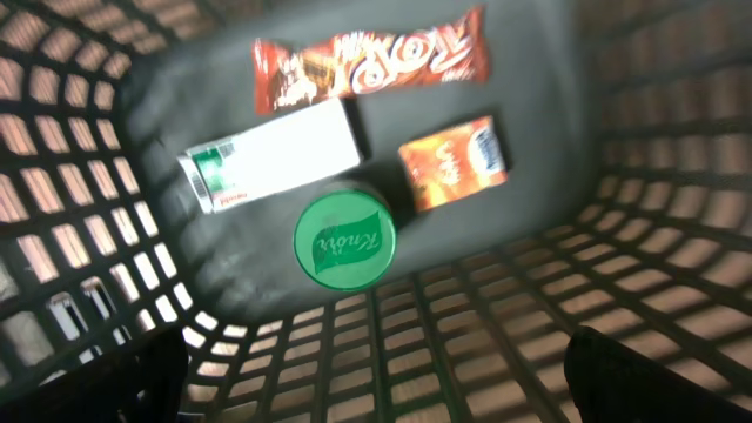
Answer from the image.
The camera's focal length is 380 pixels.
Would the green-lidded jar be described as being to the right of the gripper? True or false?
False
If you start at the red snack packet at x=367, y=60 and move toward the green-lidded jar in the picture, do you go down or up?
Down
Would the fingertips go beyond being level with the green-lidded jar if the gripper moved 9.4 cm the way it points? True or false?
False
